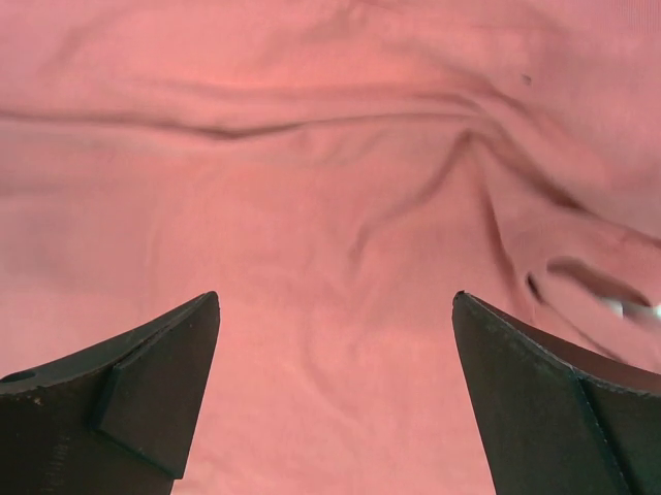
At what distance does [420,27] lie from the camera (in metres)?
0.213

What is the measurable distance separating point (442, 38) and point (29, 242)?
360 millimetres

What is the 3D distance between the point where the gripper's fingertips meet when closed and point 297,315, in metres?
0.147

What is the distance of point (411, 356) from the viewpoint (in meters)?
0.277

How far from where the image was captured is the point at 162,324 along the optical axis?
109 mm

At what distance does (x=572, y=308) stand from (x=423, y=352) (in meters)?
0.095

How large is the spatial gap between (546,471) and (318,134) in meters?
0.209

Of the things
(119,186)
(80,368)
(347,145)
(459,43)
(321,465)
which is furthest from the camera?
(321,465)

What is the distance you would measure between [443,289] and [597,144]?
0.114 m

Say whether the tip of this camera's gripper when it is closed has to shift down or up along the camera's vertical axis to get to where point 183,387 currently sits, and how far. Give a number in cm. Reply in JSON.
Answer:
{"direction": "down", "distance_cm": 2.0}

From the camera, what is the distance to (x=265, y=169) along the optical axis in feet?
0.863

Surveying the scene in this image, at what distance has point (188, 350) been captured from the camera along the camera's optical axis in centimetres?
11.9

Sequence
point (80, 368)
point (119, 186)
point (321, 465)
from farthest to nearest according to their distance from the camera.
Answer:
1. point (321, 465)
2. point (119, 186)
3. point (80, 368)

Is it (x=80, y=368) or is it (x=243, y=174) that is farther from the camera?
(x=243, y=174)

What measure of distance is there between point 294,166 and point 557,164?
151 mm

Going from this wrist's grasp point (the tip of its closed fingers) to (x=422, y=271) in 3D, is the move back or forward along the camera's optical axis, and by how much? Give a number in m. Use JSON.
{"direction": "forward", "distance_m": 0.106}

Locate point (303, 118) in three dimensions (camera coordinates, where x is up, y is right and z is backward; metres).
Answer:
(0.082, -0.022, -0.245)

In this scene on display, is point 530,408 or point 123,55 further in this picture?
point 123,55

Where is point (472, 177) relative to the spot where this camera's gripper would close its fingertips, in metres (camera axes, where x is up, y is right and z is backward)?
(0.061, 0.077, -0.081)

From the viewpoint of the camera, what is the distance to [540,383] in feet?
0.279

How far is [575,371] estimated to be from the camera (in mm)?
76

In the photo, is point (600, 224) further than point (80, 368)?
Yes

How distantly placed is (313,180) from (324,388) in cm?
15.5

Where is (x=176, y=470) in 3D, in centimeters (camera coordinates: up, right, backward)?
(-6.0, -4.5, -11.0)

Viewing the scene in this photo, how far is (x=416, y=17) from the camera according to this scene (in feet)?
0.695

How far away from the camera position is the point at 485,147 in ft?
0.732

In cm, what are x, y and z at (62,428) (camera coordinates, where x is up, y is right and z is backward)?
(-2.8, -4.5, -6.5)
